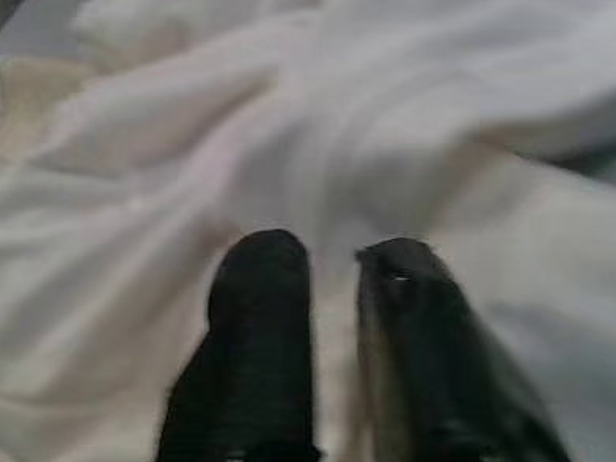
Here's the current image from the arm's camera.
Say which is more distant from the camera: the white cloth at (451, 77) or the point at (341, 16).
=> The point at (341, 16) is farther.
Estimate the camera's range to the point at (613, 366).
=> It's about 10.2 cm away.
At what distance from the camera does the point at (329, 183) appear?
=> 12.6 cm or so.
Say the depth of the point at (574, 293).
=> 10.7 cm, roughly.
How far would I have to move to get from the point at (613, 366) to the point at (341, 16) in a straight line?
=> They're about 10.0 cm apart.
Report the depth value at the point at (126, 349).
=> Around 15.2 cm.
